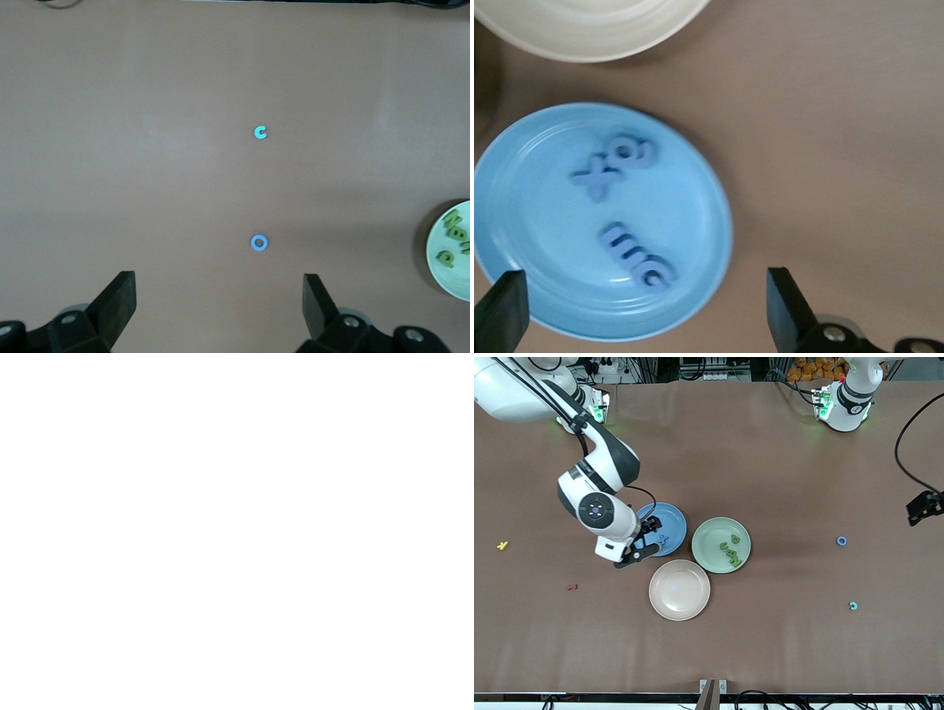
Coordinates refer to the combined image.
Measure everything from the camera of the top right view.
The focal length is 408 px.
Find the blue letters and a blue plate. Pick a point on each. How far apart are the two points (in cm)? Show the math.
Blue letters: pixel (614, 166), depth ≈ 30.0 cm
Blue plate: pixel (517, 189), depth ≈ 30.6 cm
Gap across the image ≈ 7.6 cm
Depth gap = 30.6 - 30.0 = 0.6 cm
Straight-line distance = sqrt(gap across the image^2 + depth gap^2) = sqrt(7.6^2 + 0.6^2) = 7.6 cm
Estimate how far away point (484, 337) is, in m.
0.115
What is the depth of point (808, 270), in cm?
32.2
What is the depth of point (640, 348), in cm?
35.8
